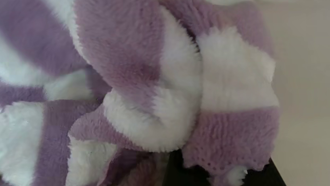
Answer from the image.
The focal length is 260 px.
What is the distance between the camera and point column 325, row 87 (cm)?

approx. 15.2 cm

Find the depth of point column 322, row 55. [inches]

approx. 5.9 in

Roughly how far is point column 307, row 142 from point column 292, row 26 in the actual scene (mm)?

approx. 73 mm

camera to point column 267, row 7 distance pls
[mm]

approx. 150 mm

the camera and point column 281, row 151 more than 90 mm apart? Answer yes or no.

yes

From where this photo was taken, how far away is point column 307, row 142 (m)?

approx. 0.158 m

